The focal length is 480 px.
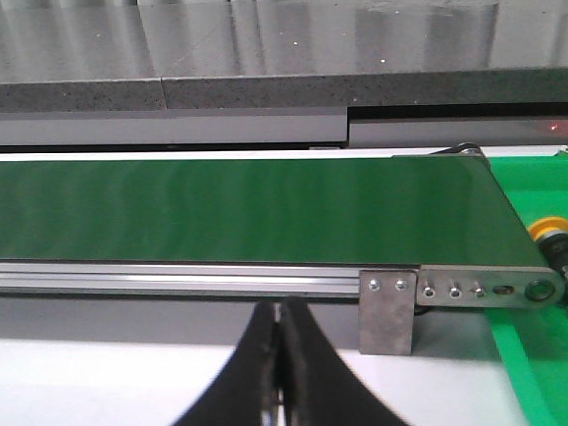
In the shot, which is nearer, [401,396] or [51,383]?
[401,396]

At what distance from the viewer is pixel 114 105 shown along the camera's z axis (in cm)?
59.3

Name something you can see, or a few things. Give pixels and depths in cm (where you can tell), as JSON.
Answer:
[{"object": "green belt", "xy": [220, 211], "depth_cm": 35.3}, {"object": "button", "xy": [559, 245], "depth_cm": 36.1}, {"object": "green tray", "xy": [535, 373]}]

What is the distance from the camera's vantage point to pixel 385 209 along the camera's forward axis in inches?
13.56

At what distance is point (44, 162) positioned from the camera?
44.3cm

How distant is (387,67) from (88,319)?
413 millimetres

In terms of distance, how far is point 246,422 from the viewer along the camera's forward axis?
6.7 cm

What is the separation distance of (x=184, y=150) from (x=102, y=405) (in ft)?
1.289

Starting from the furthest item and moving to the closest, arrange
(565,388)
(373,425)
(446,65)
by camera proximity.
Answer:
(446,65) > (565,388) > (373,425)

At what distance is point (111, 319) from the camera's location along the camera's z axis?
364 millimetres

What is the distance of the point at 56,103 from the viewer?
23.55 inches

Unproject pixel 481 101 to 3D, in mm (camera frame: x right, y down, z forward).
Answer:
(221, -125, 547)

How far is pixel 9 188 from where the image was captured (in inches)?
15.76

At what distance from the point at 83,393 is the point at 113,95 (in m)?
0.387

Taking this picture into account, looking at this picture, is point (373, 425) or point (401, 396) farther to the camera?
point (401, 396)

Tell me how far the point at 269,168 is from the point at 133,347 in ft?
0.578

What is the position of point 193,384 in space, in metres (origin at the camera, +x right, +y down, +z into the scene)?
(-0.057, 0.109, 0.310)

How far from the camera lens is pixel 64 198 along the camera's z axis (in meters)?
0.382
